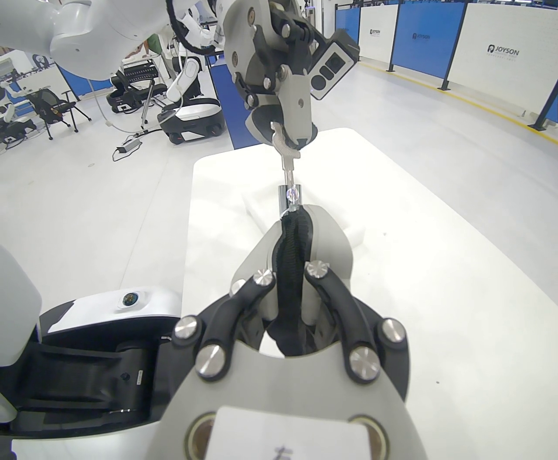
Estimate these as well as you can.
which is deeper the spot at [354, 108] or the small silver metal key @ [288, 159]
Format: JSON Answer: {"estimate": "spot at [354, 108]"}
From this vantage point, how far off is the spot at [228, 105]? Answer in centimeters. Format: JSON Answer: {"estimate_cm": 140.3}
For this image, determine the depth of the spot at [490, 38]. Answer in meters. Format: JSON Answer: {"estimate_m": 2.264}
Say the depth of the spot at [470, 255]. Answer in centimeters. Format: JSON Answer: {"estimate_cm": 37.6}
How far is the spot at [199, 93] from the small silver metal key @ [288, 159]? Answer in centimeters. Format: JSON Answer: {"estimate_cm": 273.1}
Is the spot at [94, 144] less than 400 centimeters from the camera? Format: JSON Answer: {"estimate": true}
